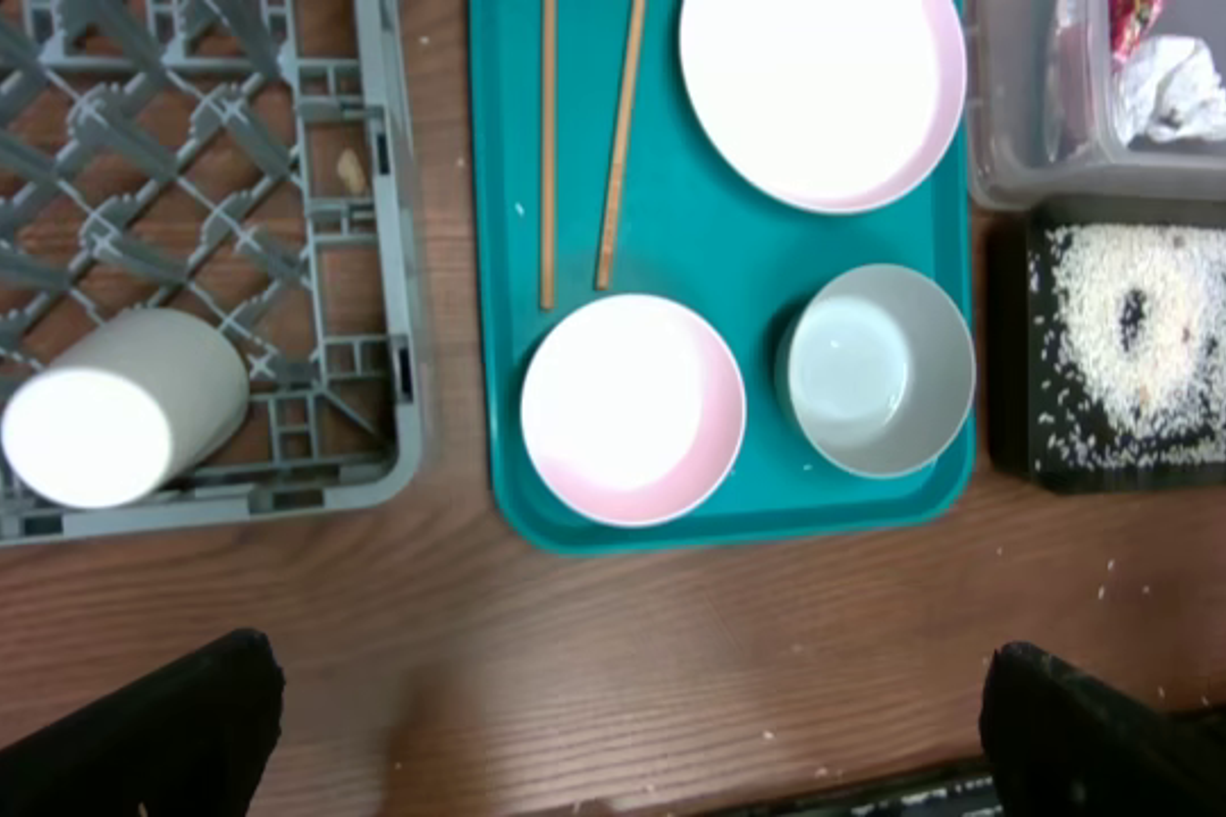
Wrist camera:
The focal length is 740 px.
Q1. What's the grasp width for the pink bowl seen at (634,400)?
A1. 11.9 cm.

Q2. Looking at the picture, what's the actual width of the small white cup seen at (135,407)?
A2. 6.4 cm.

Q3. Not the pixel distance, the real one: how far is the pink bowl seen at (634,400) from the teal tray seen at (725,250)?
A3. 10.9 cm.

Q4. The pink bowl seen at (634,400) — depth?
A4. 41.3 cm.

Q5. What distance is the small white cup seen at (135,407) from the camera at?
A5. 27.2 cm.

